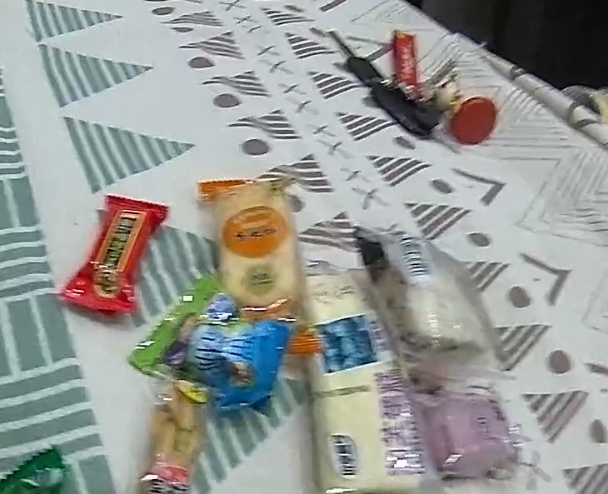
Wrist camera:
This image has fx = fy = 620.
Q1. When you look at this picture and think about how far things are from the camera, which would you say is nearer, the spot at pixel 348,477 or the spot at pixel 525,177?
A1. The spot at pixel 348,477

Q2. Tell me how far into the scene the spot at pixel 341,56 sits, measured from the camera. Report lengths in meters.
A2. About 0.513m

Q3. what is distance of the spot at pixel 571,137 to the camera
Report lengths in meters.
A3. About 0.489m

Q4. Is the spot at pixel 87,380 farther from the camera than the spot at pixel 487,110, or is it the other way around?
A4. The spot at pixel 487,110

